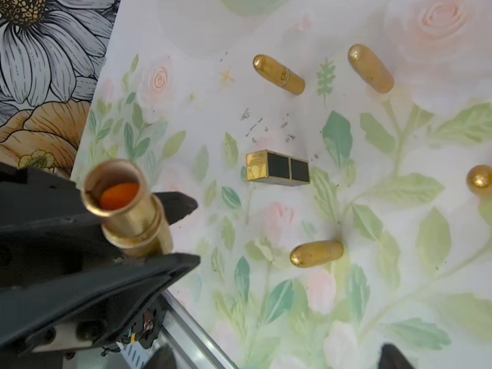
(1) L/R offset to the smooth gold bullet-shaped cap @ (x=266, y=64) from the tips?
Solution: 1.1 centimeters to the left
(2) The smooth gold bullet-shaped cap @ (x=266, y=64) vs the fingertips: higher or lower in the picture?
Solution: higher
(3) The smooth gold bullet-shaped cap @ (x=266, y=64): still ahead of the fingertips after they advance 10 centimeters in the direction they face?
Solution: yes
